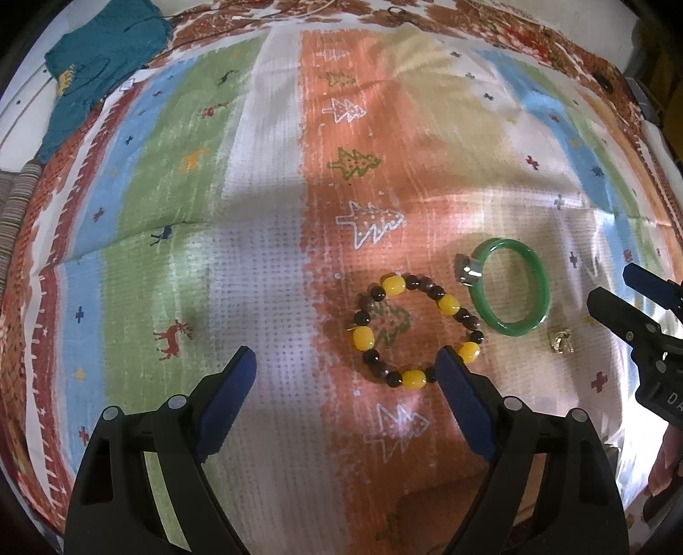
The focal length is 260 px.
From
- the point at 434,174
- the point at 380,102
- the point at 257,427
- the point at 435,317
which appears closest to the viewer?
the point at 257,427

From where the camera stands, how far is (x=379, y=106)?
0.711 feet

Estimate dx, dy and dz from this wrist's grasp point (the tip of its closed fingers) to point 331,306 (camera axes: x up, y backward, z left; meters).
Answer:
(0.020, -0.027, 0.008)

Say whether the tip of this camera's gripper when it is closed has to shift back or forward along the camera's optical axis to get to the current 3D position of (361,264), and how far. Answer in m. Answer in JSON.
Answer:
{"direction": "forward", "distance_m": 0.034}

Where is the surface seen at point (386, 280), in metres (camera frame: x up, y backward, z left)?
(0.001, -0.163, -0.025)

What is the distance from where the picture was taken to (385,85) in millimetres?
230

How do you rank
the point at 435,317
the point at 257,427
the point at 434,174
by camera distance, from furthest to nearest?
the point at 434,174, the point at 435,317, the point at 257,427

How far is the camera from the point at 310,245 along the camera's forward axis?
0.161 meters

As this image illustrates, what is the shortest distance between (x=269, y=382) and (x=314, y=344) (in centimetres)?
3.5

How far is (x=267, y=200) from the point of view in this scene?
0.563ft

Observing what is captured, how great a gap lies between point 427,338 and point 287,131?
204 mm

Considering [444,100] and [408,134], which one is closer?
[408,134]

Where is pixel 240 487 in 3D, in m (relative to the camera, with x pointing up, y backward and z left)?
(-0.127, -0.115, 0.065)

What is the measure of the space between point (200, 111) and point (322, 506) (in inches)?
14.63

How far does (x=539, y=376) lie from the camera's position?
0.147m

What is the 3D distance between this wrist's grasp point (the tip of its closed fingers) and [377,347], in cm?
3.0

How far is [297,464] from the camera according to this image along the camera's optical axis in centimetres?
12.3

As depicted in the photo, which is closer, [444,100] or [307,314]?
[307,314]

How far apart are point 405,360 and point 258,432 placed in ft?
0.321

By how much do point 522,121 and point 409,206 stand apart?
0.235m

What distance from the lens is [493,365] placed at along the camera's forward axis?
0.151 metres

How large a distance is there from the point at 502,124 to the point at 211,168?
302mm

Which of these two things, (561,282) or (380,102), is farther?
(380,102)

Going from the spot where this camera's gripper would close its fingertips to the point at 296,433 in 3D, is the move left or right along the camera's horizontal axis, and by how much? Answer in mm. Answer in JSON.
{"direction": "left", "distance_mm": 28}

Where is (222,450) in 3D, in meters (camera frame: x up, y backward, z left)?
(-0.103, -0.123, 0.076)

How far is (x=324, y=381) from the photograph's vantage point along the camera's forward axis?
142mm

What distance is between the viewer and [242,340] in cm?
14.6
